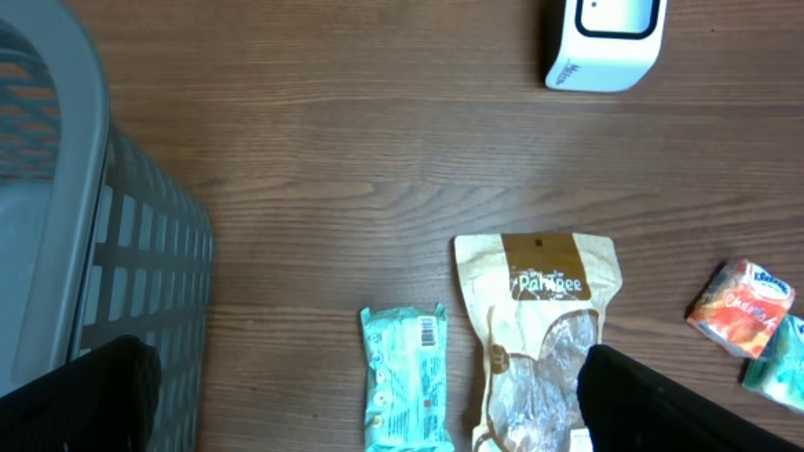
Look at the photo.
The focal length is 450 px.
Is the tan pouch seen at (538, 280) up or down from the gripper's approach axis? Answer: For pointing at the tan pouch seen at (538, 280), the required vertical shift in gripper coordinates is down.
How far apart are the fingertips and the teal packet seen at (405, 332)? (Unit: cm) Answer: The fingertips are 31.2 cm from the teal packet seen at (405, 332).
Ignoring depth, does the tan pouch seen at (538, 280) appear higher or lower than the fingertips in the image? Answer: In the image, the tan pouch seen at (538, 280) appears higher than the fingertips.
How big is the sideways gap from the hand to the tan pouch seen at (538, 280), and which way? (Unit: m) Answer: Looks like 0.152 m right.
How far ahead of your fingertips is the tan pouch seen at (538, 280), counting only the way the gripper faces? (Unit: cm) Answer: Roughly 25.2 cm ahead of the tips.
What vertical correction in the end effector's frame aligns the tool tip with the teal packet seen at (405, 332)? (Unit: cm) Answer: For the arm to point straight at the teal packet seen at (405, 332), its up/down shift in gripper coordinates is 20.2 cm down.
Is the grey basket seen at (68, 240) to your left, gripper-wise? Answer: yes
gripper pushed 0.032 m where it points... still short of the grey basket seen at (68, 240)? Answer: yes
